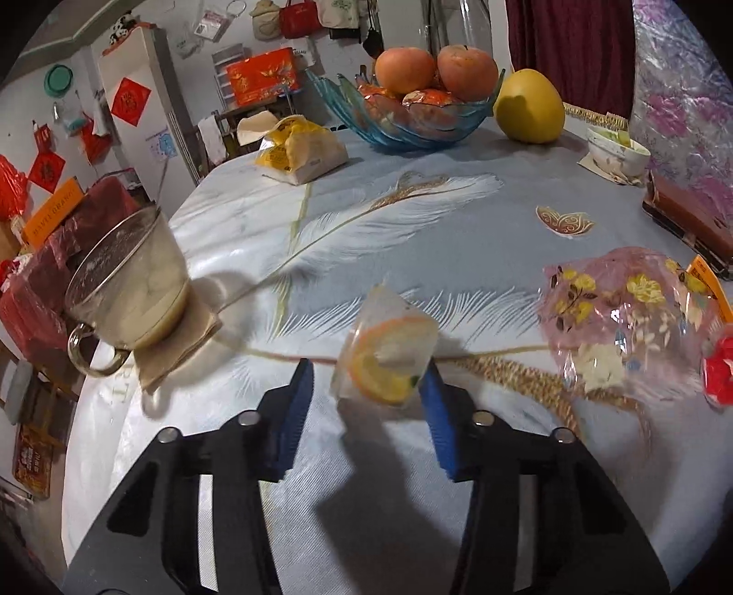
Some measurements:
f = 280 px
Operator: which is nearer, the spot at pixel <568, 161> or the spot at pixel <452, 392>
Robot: That's the spot at pixel <452, 392>.
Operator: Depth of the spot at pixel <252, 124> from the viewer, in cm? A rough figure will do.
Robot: Estimated at 30 cm.
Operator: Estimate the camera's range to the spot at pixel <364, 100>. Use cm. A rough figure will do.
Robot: Roughly 30 cm.
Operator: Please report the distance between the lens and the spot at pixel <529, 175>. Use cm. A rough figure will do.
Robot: Roughly 27 cm.
